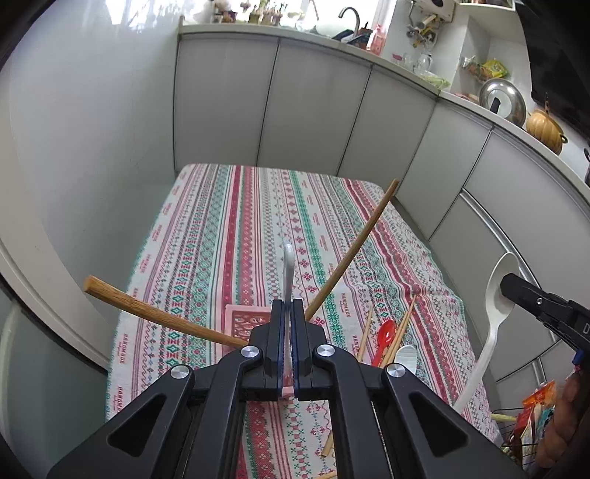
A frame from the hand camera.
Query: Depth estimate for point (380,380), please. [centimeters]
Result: About 6.5 cm.
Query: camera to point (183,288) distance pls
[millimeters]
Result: Looks like 293 mm.
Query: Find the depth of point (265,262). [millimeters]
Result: Looks like 372 mm.
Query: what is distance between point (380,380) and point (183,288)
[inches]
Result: Roughly 11.5 in.
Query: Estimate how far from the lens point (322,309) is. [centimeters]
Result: It's roughly 32.4 cm from the lens.
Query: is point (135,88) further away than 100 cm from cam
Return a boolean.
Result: false
